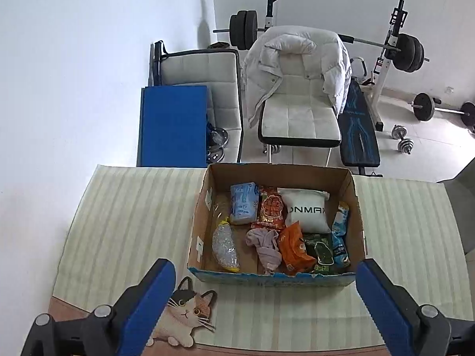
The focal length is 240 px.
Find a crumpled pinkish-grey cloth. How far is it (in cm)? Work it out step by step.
Pixel: (265, 245)
Edges: (255, 228), (279, 265)
Size in the image = sqrt((279 - 255)^2 + (265 - 228)^2) = 44 px
Actual size ≈ 9.5 cm
Depth = focal length * actual size / size in the image = 240 * 9.5 / 44 = 51.8 cm
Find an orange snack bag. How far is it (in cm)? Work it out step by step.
Pixel: (294, 248)
Edges: (281, 255), (305, 245)
Size in the image = sqrt((305 - 281)^2 + (255 - 245)^2) = 26 px
Actual size ≈ 5.4 cm
Depth = focal length * actual size / size in the image = 240 * 5.4 / 26 = 49.8 cm
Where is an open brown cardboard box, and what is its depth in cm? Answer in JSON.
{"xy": [357, 216], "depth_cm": 48.3}
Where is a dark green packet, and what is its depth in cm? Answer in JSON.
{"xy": [322, 251], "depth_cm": 49.3}
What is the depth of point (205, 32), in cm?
155.6
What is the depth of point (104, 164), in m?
0.725
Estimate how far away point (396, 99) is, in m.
2.177
